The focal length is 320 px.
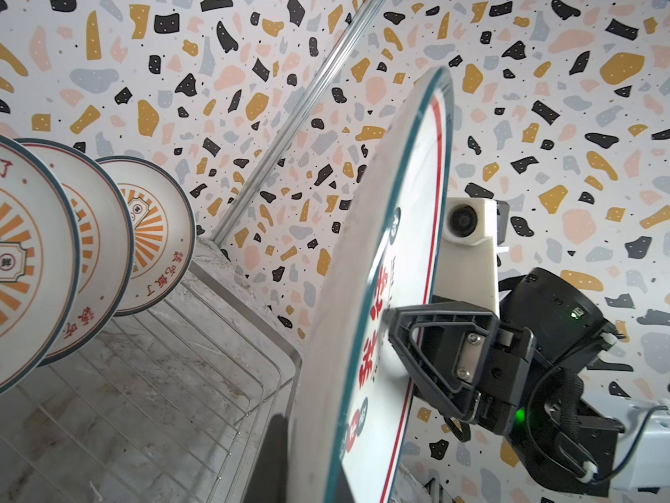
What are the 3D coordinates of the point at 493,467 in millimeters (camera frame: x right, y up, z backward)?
(306, -398, -663)

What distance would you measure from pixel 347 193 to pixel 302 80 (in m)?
0.28

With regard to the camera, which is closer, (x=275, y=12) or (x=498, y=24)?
(x=275, y=12)

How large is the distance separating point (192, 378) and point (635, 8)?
3.351ft

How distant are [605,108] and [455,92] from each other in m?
0.27

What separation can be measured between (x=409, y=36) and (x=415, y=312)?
2.630ft

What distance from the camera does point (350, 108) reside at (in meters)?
0.81

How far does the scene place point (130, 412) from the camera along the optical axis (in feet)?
0.98

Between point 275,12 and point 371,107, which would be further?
point 371,107

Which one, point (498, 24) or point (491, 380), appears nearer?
point (491, 380)

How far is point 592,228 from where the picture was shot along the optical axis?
0.68 meters

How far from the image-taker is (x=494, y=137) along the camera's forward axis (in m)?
0.74

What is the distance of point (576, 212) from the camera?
2.254ft

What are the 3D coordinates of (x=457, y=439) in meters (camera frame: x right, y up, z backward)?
(0.244, -0.361, -0.681)

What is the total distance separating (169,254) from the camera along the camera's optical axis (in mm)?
369

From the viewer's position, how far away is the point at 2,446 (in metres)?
0.21

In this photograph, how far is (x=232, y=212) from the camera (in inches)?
33.49

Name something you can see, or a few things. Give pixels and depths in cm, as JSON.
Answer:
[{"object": "dish rack", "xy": [151, 397], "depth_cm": 33.1}]
